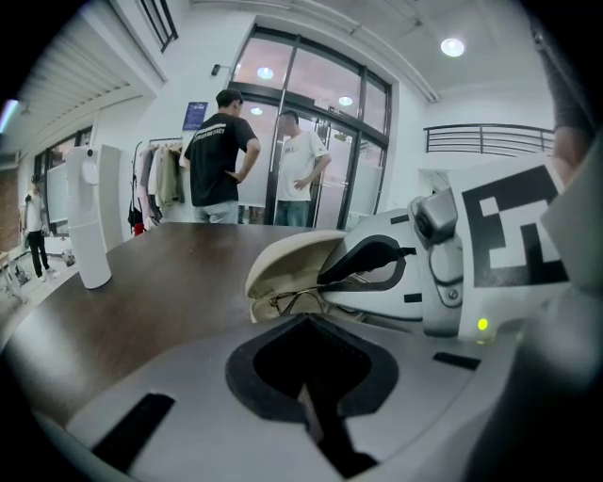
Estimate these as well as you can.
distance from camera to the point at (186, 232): 14.8 in
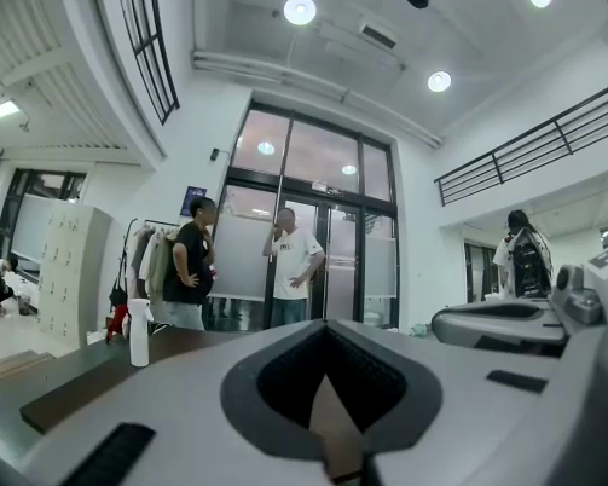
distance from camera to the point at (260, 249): 110.2 in
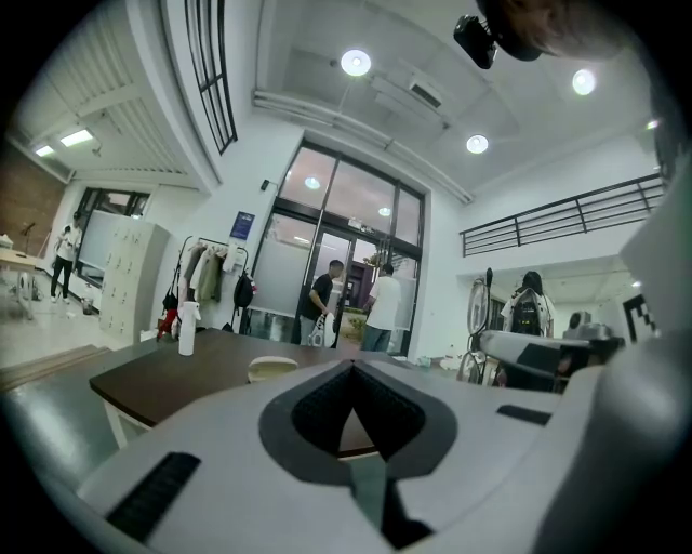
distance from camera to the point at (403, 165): 138.1 in
